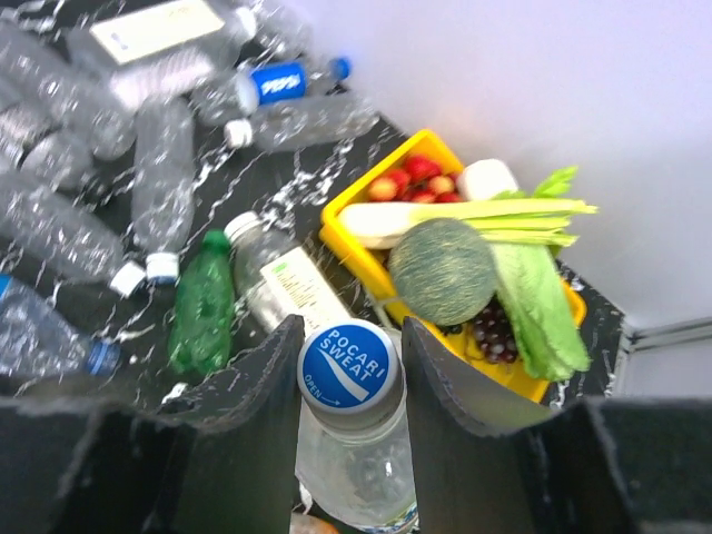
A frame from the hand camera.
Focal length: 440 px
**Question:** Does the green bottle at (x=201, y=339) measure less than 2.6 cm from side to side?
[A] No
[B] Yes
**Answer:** [A] No

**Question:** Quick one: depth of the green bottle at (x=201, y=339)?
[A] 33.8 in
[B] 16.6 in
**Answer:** [B] 16.6 in

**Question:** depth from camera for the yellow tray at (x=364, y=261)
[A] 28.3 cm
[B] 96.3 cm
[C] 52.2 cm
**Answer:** [C] 52.2 cm

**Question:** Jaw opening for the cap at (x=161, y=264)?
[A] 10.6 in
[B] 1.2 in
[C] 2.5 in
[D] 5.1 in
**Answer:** [B] 1.2 in

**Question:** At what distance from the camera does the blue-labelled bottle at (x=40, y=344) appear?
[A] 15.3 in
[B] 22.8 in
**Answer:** [A] 15.3 in

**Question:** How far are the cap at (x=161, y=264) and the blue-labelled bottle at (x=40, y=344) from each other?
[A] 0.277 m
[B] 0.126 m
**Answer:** [B] 0.126 m

